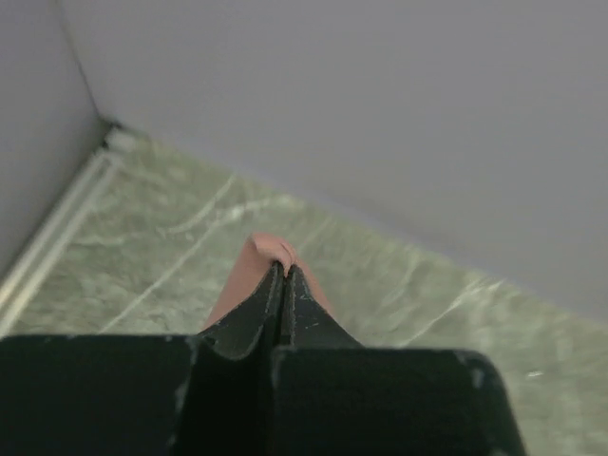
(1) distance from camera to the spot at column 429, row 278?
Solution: roughly 421 mm
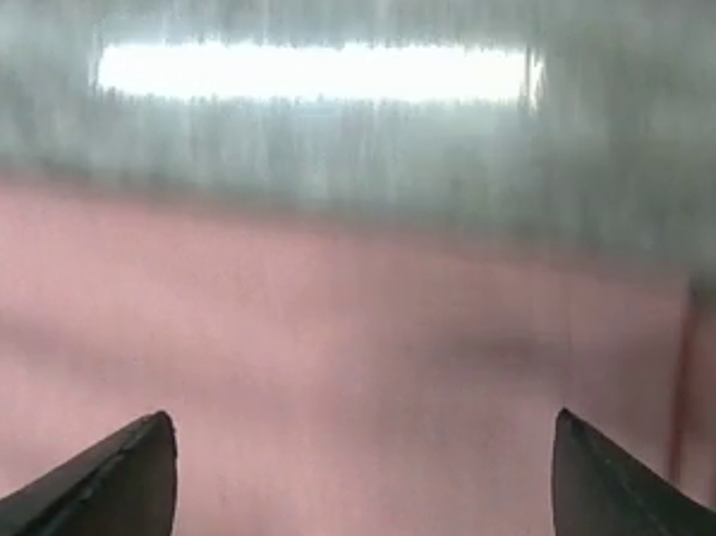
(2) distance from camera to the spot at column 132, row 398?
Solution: roughly 208 mm
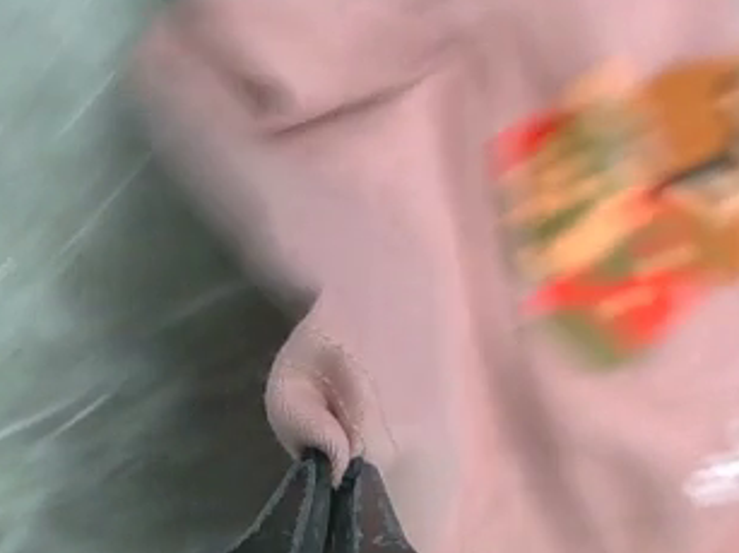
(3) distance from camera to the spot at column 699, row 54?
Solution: roughly 391 mm
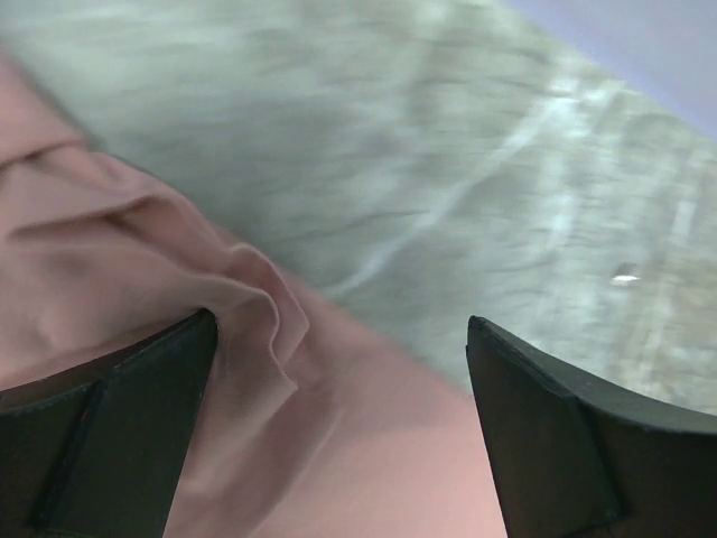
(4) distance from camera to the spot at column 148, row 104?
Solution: roughly 133 mm
